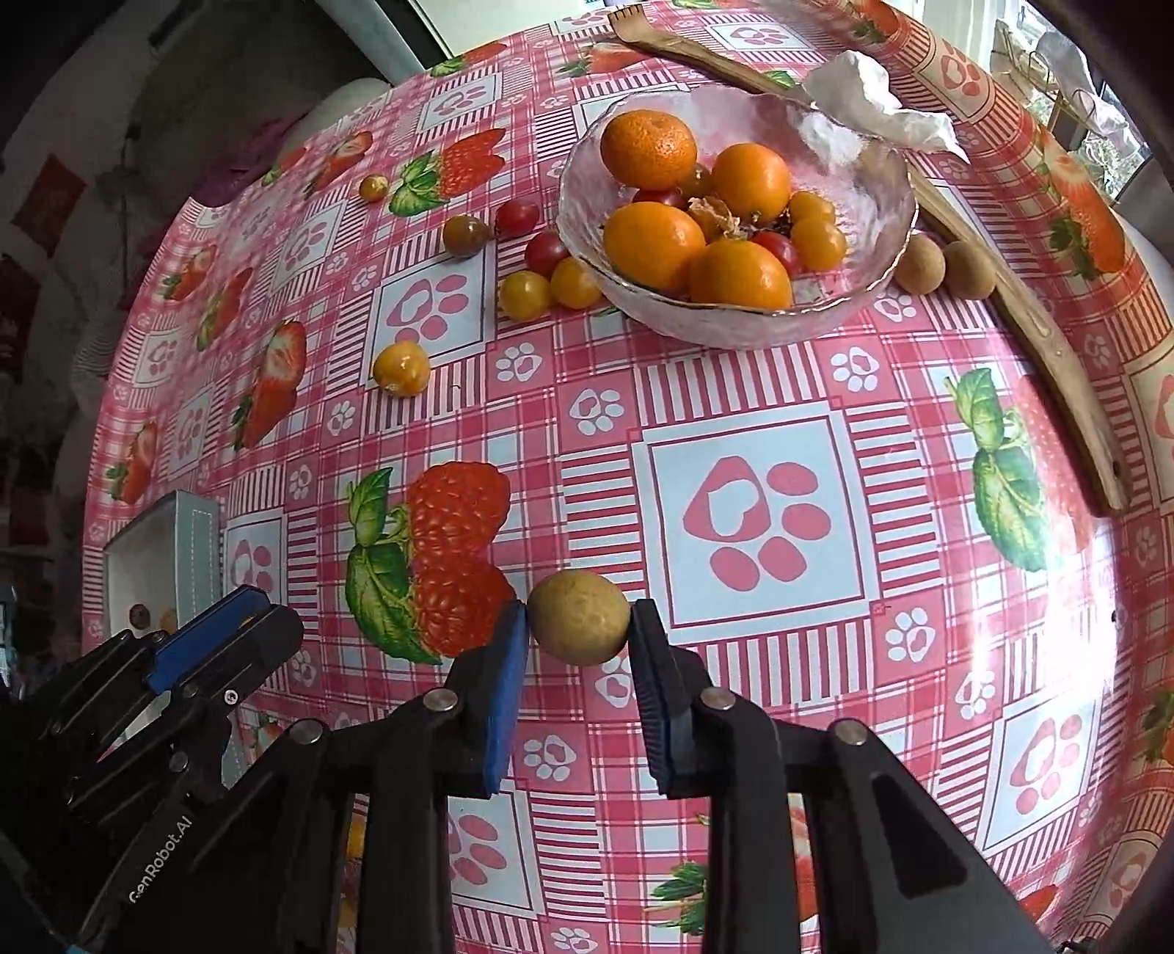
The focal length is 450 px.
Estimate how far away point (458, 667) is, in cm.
9.4
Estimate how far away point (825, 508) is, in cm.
13.0
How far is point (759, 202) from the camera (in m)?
0.132
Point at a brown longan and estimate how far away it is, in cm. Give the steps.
Pixel: (579, 618)
Opposite edges: (530, 623), (631, 612)
Span in the image = √((631 - 530)² + (623 - 612)²) = 102 px
Actual span ≈ 2.6 cm
Distance = focal length · actual span / span in the image = 450 · 2.6 / 102 = 11.5 cm
